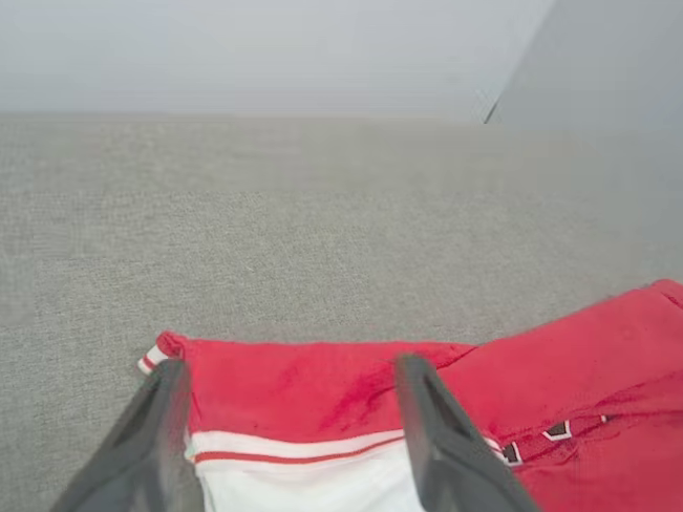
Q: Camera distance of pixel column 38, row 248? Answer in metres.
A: About 0.289 metres.
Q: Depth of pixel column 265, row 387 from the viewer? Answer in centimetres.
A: About 26.2 centimetres.
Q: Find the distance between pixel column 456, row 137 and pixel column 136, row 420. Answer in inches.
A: About 19.5 inches.
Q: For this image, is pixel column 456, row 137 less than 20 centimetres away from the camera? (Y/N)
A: N.
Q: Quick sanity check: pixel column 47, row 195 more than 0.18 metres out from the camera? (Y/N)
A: Y.
